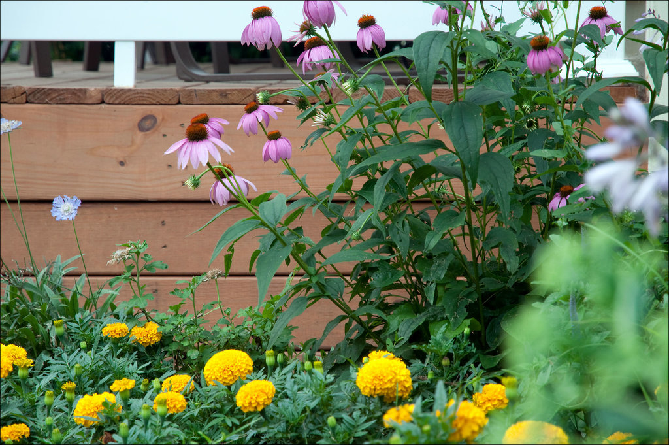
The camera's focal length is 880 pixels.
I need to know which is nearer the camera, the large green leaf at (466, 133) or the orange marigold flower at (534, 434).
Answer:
the orange marigold flower
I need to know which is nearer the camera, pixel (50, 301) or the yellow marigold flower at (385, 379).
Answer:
the yellow marigold flower at (385, 379)
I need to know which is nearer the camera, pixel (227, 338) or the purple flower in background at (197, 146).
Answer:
the purple flower in background at (197, 146)
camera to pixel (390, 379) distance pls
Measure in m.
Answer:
about 1.138m
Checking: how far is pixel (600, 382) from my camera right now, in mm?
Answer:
about 1116mm
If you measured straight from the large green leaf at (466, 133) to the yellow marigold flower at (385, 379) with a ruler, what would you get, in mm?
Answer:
about 338mm
